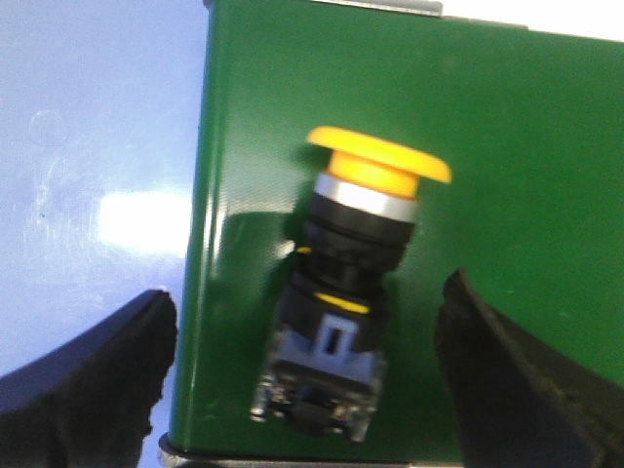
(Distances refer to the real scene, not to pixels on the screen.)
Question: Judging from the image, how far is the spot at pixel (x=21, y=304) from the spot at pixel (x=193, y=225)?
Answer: About 109 mm

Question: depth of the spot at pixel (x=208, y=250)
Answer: About 155 mm

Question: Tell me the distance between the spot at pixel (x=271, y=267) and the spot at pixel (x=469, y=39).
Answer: About 104 mm

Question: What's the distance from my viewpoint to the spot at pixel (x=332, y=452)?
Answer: About 155 mm

